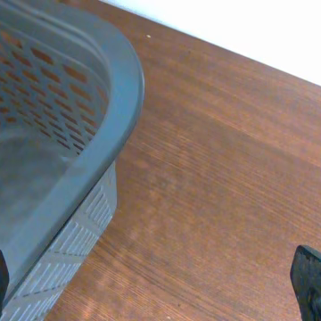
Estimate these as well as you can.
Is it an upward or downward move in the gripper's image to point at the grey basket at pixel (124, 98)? up
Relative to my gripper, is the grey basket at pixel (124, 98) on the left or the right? left
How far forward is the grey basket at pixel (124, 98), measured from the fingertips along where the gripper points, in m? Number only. 0.093
